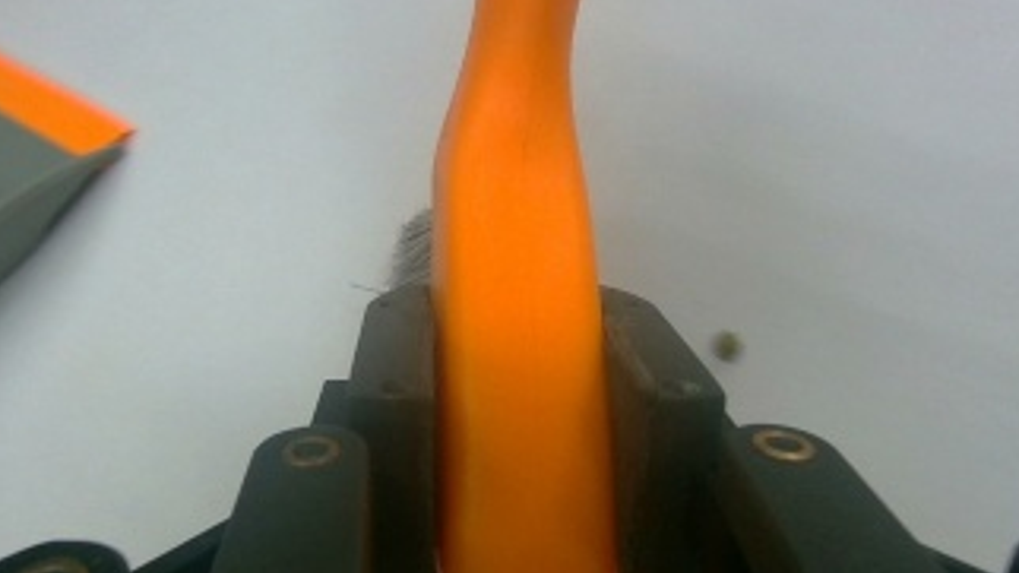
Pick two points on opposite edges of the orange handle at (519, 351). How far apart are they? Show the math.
Real size ≈ 2.0 cm
Opposite edges: (438, 351), (599, 351)
Apparent size = 599 - 438 = 161 px
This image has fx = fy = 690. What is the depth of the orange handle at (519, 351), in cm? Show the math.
Distance from the camera = focal length * real size / apparent size = 690 * 2.0 / 161 = 8.6 cm
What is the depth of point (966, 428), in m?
0.130
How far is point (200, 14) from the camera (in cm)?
20.5
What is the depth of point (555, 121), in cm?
8.5
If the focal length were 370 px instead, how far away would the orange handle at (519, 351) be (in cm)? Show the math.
Distance from the camera = focal length * real size / apparent size = 370 * 2.0 / 161 = 4.6 cm
